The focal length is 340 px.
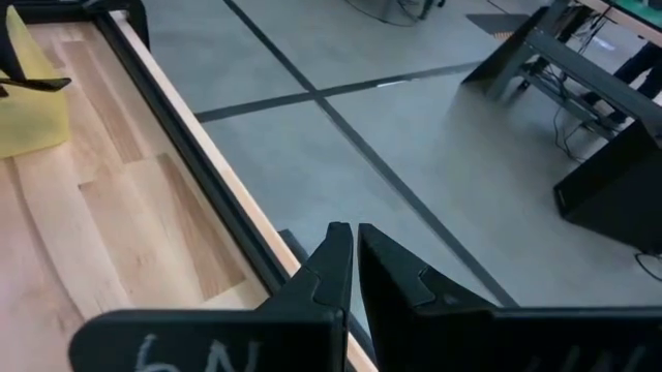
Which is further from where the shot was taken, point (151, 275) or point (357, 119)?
point (357, 119)

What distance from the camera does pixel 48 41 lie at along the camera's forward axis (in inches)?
16.78

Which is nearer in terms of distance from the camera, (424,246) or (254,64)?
(424,246)

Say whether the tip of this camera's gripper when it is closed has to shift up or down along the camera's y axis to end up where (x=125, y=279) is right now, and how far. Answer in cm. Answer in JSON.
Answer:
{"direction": "down", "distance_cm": 6.1}

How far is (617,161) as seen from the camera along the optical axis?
1.645 m

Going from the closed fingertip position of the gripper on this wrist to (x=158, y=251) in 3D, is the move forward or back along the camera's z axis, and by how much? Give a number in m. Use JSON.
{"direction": "forward", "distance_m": 0.187}

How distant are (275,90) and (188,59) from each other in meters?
0.505

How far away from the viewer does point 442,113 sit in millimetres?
2220

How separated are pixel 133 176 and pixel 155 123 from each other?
0.268 ft

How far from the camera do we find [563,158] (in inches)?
89.54

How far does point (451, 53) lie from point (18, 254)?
3.176m

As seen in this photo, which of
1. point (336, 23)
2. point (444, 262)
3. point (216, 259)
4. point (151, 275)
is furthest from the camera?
point (336, 23)

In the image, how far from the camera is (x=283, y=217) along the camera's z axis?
4.424 feet

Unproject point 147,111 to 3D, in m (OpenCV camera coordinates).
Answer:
(-0.216, -0.086, 0.397)

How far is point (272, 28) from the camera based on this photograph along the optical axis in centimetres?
232.8

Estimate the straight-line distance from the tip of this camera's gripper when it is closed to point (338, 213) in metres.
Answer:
1.337

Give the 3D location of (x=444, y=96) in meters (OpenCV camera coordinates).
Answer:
(0.813, -0.612, 2.372)

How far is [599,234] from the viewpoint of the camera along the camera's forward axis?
1868 millimetres

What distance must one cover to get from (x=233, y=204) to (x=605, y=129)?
8.739ft

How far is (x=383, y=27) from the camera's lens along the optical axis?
9.370ft

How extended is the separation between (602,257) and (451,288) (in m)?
2.226

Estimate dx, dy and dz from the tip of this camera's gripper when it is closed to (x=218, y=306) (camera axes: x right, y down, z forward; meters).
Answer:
(-0.103, 0.085, 0.172)

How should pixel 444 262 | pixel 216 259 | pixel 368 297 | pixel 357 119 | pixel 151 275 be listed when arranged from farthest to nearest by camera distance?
pixel 357 119 > pixel 444 262 > pixel 216 259 > pixel 151 275 > pixel 368 297

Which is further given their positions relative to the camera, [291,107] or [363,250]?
[291,107]

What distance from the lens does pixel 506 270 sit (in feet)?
4.952

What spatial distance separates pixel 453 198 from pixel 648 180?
891 millimetres

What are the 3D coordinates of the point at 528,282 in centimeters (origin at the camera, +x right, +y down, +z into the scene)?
(89.6, 44.8, 150.3)
